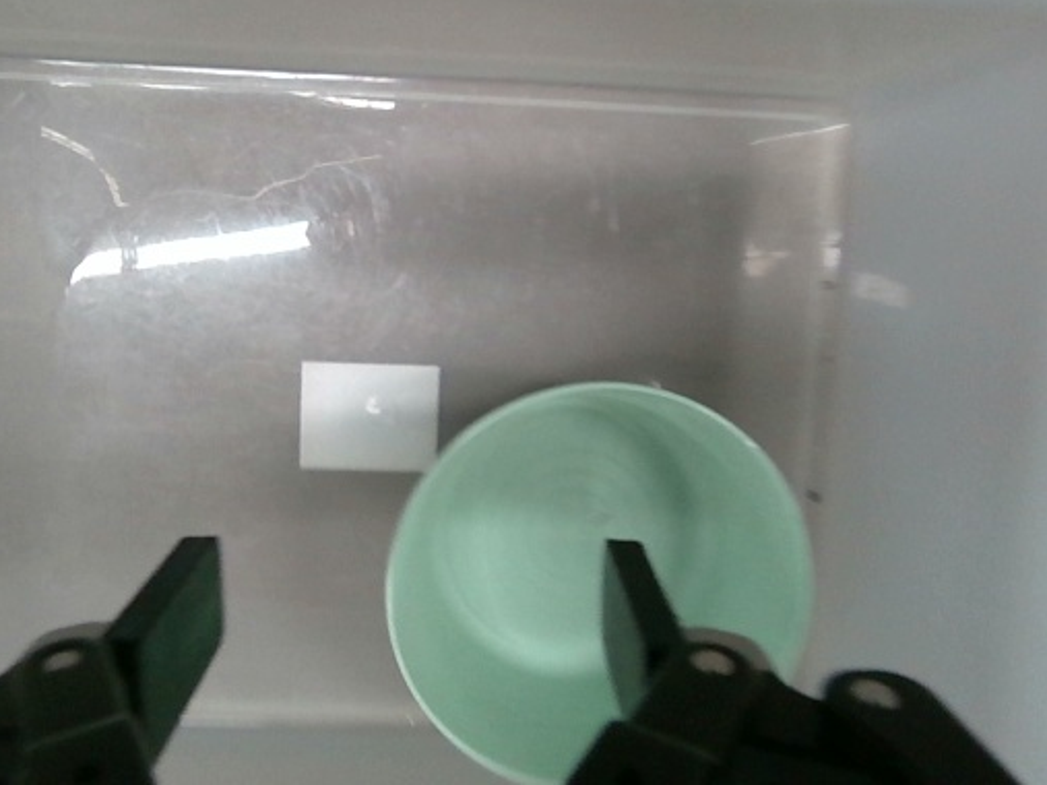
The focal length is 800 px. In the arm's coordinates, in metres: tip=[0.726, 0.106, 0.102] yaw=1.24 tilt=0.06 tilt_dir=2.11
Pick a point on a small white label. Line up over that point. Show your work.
Small white label: pixel (364, 416)
Spot straight below the gripper: (417, 496)
Error right in the image ≈ -0.018 m
Error up in the image ≈ 0.020 m
Image right, in the arm's axes = (cos(yaw), sin(yaw)) = (cos(1.24), sin(1.24)) = (0.325, 0.946)
Image up, in the arm's axes = (-sin(yaw), cos(yaw)) = (-0.946, 0.325)
Move = error right * image right + error up * image up = -0.018 * (0.325, 0.946) + 0.020 * (-0.946, 0.325) = (-0.025, -0.011) m
Goal = tip + move = (0.726, 0.106) + (-0.025, -0.011) = (0.701, 0.095) m
Distance to move = sqrt((-0.025)^2 + (-0.011)^2) = 0.027 m
Lined up before moving (within 0.02 m)? 0.027 >= 0.02, so no
